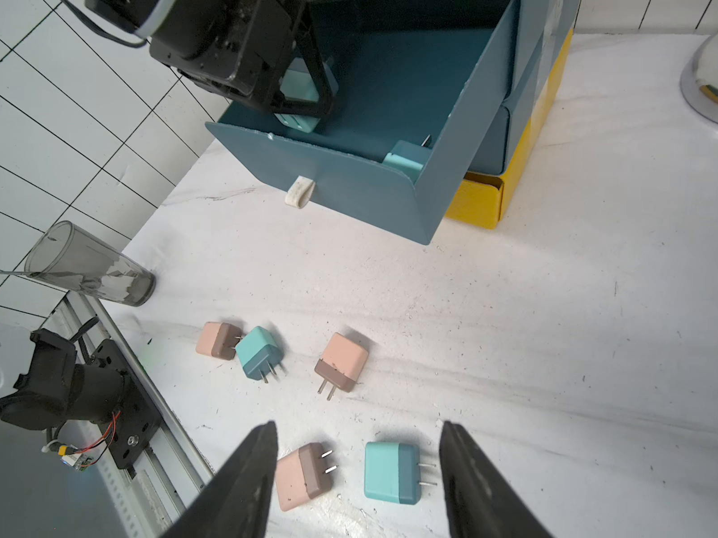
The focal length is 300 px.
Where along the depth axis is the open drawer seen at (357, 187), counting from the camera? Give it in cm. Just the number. 17.3
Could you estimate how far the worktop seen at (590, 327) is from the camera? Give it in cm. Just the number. 27.5
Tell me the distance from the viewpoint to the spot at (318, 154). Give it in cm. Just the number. 16.6
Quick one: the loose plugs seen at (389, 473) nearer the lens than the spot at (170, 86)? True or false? True
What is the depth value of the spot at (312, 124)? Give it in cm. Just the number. 25.1
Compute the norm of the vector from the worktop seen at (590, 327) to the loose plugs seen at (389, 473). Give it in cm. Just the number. 21.8
